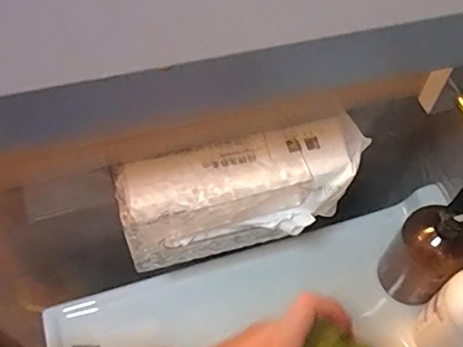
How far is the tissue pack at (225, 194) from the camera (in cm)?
51.9
